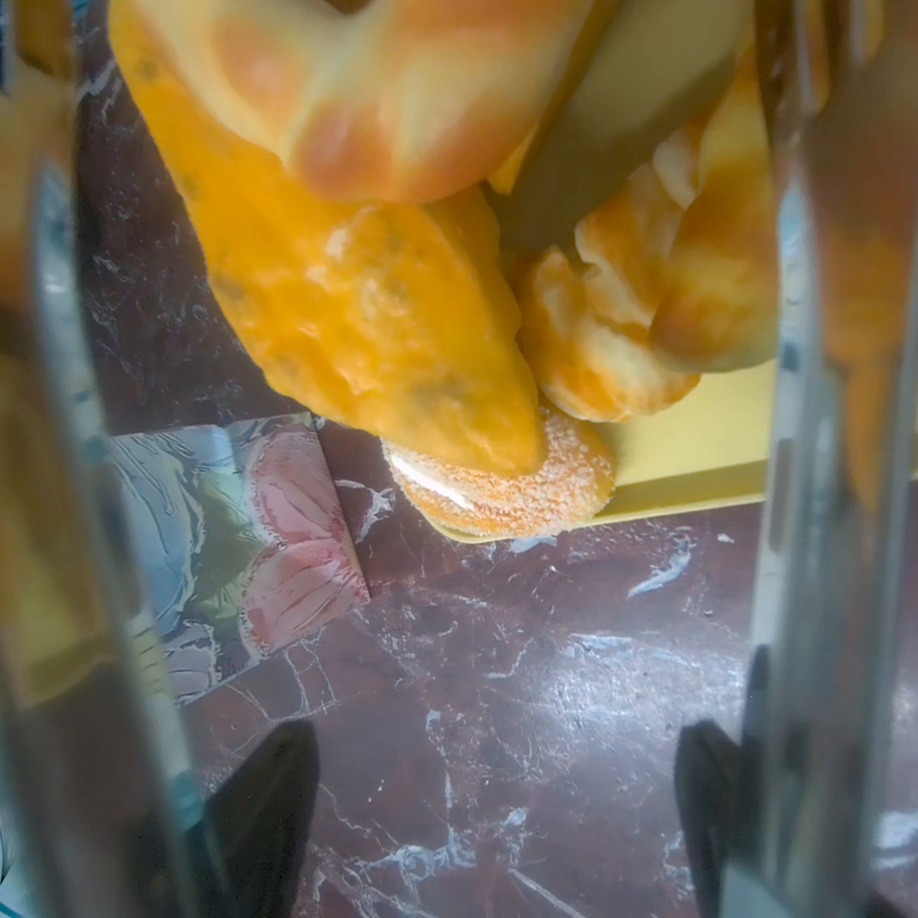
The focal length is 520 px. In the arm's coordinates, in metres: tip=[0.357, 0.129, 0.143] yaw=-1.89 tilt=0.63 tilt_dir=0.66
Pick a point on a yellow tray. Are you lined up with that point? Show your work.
Yellow tray: at (691, 454)
Where the gripper would land if lowered vertically: (667, 551)
Gap right in the image ≈ 0.008 m
Gap up in the image ≈ 0.037 m
Image right, in the arm's axes = (cos(yaw), sin(yaw)) = (cos(-1.89), sin(-1.89)) = (-0.314, -0.949)
Image up, in the arm's axes = (-sin(yaw), cos(yaw)) = (0.949, -0.314)
Move = gap right × image right + gap up × image up = 0.008 × (-0.314, -0.949) + 0.037 × (0.949, -0.314) = (0.033, -0.019) m
New position = tip + move = (0.357, 0.129) + (0.033, -0.019) = (0.390, 0.110) m
Distance to move = √(0.033² + (-0.019)²) = 0.038 m
Lined up (within 0.02 m)? 0.038 ≥ 0.02, so no
